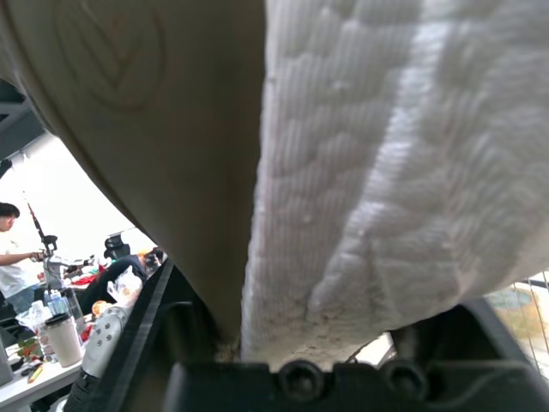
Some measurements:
Camera-to-sole located at (387, 172) range? A rough figure will do. Answer: 6 cm
How far does the surface at (56, 102) lie from the point of view of this shot? A rough figure will do. Answer: 7 cm
Estimate the distance between the camera and the surface at (388, 155). A rough figure will do. Answer: 6 cm
